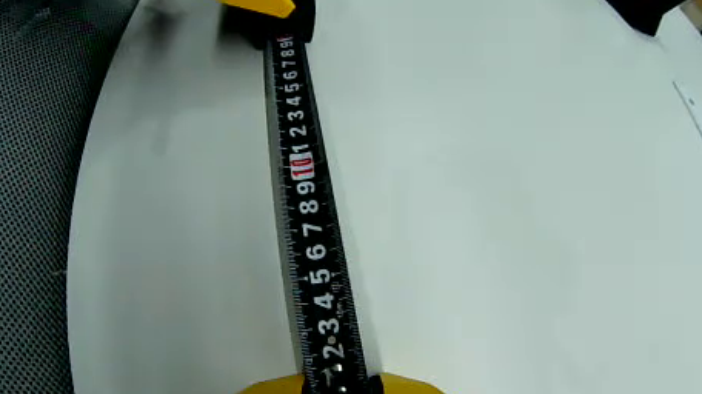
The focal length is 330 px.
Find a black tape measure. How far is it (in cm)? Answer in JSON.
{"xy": [316, 274], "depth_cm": 12.0}
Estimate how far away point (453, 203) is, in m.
0.152
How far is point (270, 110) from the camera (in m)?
0.159
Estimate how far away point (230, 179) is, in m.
0.156
